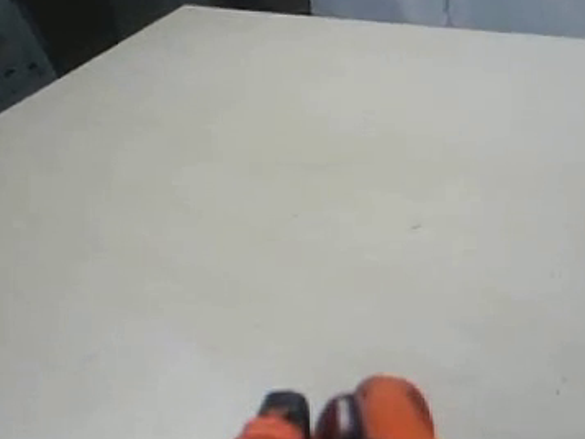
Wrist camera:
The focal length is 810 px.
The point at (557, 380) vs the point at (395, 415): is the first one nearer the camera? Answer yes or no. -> No.
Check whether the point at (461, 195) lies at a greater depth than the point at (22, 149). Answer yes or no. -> No.
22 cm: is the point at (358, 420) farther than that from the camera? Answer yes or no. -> No.
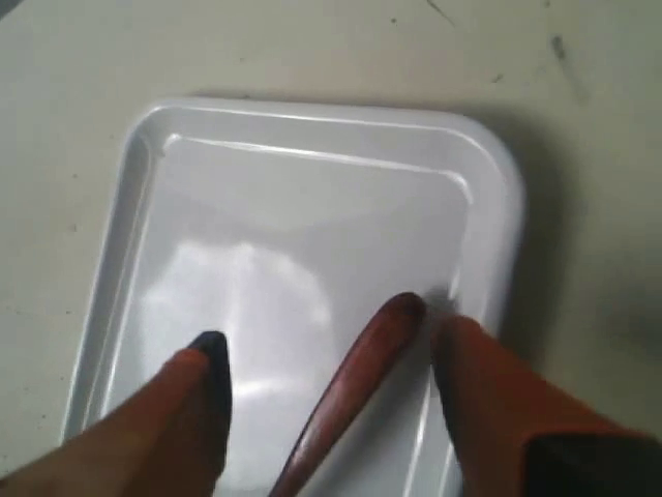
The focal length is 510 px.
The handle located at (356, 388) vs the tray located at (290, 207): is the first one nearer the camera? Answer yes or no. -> Yes.
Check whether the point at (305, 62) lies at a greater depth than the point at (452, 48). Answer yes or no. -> Yes.
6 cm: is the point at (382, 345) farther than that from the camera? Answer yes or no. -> Yes.
